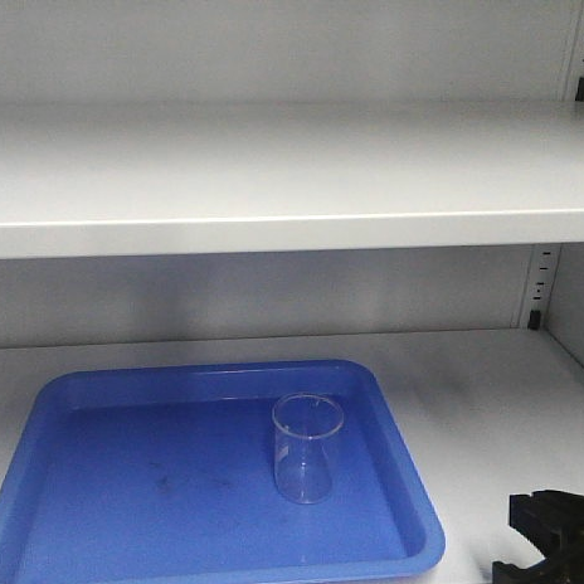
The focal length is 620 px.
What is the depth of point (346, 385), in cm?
64.2
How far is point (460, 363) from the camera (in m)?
0.712
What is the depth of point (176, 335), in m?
0.761
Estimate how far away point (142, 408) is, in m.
0.625
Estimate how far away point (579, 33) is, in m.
0.639
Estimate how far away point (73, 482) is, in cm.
53.6
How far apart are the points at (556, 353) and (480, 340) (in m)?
0.087
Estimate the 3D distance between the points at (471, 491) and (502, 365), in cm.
22.3
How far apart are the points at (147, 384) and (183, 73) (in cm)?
32.0
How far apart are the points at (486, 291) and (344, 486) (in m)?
0.360
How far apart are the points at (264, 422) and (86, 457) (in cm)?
17.0
